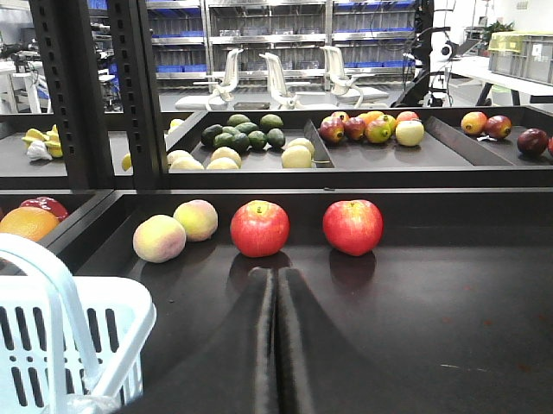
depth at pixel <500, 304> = 22.5 in
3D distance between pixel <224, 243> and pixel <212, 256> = 1.9 in
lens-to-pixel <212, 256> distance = 28.4 in
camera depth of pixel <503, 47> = 91.7 in
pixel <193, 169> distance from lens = 36.4 in
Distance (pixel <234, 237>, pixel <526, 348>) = 16.5 in
